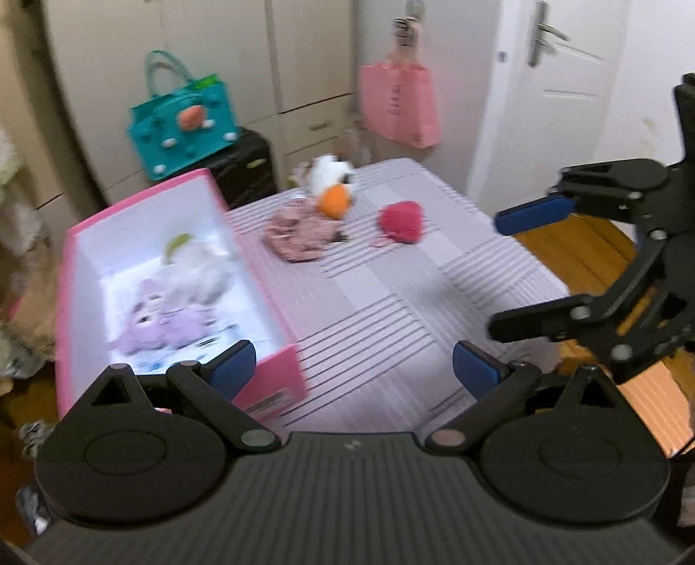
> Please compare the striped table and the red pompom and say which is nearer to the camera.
the striped table
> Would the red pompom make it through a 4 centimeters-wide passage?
no
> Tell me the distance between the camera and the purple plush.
~30.1 centimeters
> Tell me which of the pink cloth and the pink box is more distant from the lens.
the pink cloth
